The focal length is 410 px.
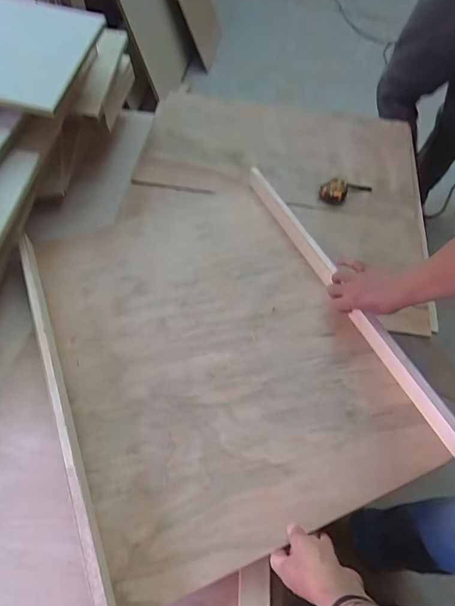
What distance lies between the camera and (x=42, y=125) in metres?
0.898

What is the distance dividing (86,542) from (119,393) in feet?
0.794

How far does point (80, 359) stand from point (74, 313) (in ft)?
0.332

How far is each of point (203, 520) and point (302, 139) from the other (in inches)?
42.16

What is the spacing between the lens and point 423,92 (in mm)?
1431

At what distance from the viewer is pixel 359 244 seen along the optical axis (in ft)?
3.357

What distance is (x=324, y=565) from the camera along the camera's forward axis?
45.2 cm

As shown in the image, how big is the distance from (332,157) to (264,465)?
88.0 centimetres

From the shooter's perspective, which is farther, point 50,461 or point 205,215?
point 205,215

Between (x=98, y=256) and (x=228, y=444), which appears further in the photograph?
(x=98, y=256)

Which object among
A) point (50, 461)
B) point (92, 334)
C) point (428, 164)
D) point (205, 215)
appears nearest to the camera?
point (50, 461)

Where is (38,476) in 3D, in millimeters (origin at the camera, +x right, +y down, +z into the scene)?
(-324, 298, 679)

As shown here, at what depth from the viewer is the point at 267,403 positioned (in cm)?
69.8

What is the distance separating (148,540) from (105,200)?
775 millimetres

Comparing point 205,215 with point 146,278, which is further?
point 205,215

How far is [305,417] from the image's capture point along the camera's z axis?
684 millimetres

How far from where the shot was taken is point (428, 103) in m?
1.457

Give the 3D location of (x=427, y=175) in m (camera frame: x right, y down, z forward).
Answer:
(0.792, -0.503, 1.643)

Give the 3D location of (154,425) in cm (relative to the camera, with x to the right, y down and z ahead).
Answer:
(-12.5, 21.0, 68.1)

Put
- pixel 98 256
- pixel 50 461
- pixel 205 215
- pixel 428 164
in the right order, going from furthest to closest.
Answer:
pixel 428 164, pixel 205 215, pixel 98 256, pixel 50 461

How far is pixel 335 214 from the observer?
41.08 inches

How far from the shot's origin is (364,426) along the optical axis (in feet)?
2.190

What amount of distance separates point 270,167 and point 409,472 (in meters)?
0.919
